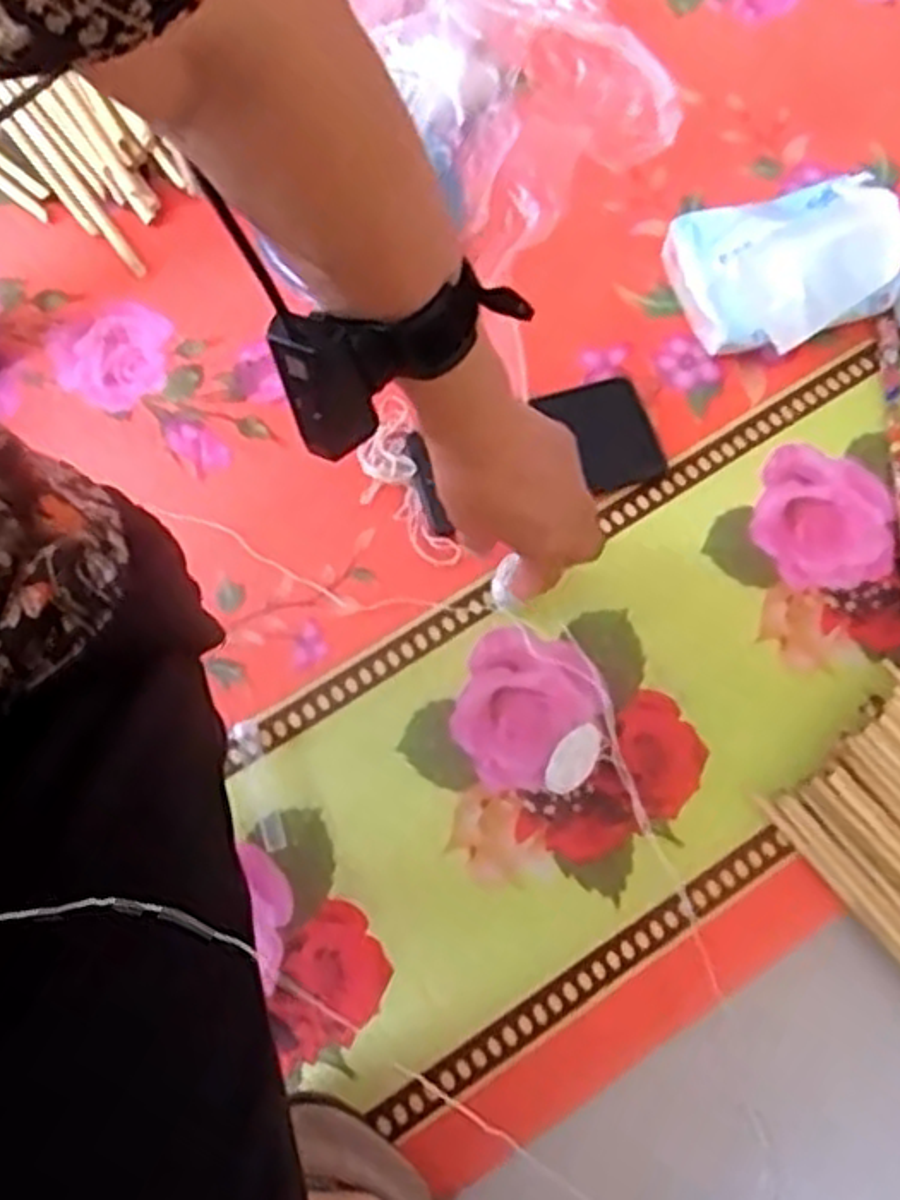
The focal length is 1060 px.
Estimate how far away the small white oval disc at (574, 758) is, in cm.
64.5
